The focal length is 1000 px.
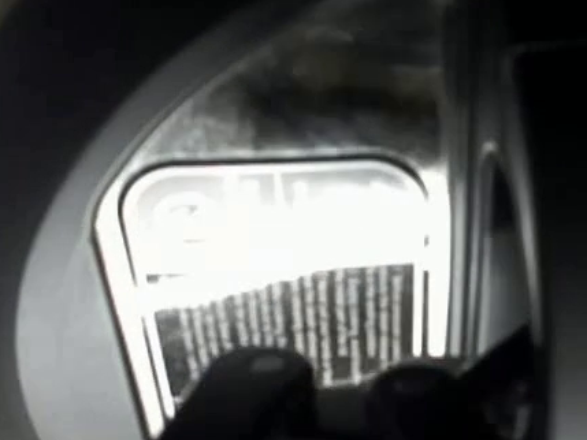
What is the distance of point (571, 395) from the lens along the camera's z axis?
0.142m

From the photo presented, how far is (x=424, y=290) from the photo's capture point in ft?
0.683

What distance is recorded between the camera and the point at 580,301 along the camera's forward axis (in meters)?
0.141

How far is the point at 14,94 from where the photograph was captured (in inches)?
7.92

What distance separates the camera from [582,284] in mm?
141

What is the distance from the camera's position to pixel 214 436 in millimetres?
114

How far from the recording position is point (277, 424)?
117 mm

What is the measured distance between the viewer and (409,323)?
0.212 m
